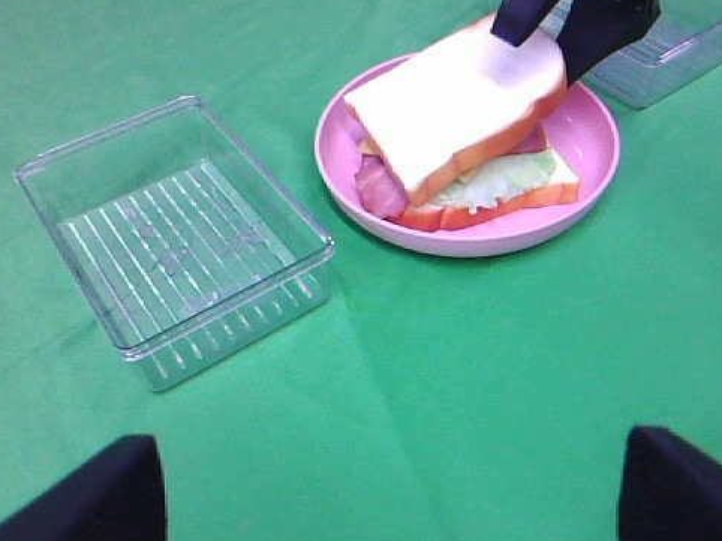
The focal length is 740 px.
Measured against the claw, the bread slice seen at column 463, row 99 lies right.
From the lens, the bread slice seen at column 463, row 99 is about 480 mm away.
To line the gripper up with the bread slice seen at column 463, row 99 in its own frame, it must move 16 mm up.
